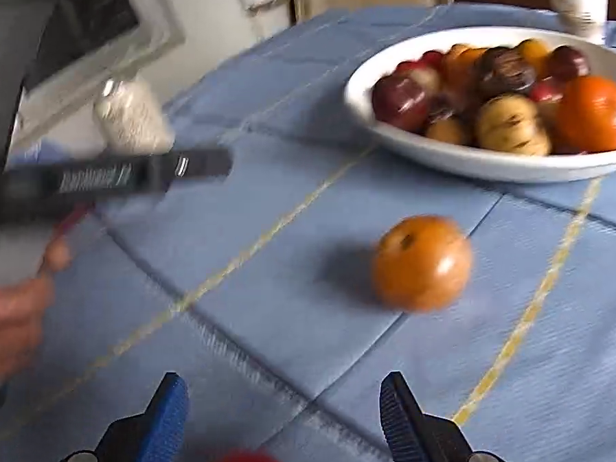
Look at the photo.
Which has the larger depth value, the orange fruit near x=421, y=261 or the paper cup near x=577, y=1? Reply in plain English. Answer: The paper cup lies farther out.
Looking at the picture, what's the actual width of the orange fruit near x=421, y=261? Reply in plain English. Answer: About 4.4 centimetres.
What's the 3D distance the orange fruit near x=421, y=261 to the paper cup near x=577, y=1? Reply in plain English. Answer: It's about 39.4 centimetres.
